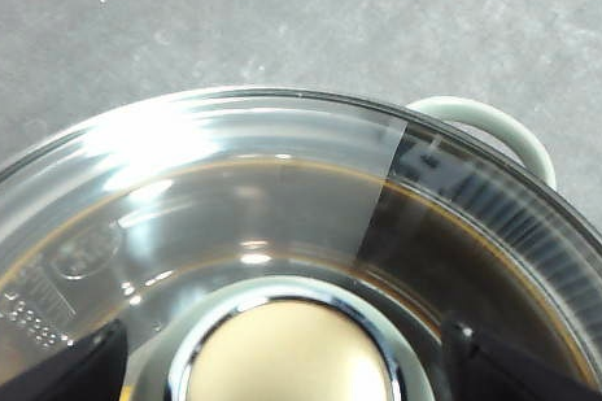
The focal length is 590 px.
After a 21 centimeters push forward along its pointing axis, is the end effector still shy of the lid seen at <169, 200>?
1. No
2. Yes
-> 1.
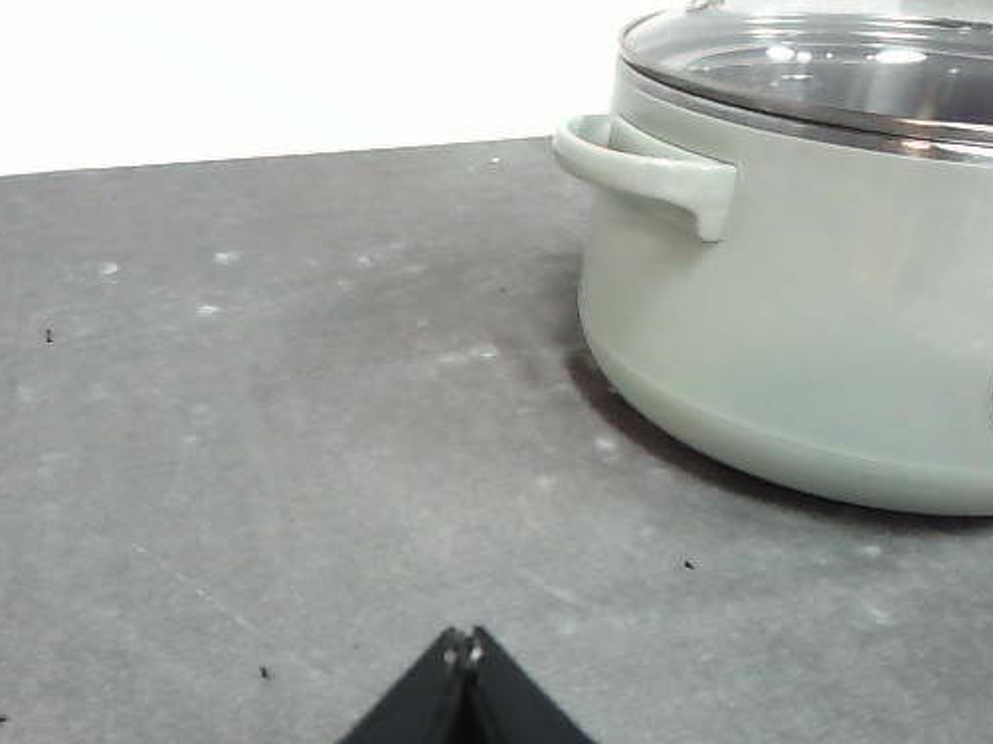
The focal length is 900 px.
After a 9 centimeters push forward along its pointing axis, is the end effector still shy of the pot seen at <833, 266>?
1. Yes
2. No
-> 1.
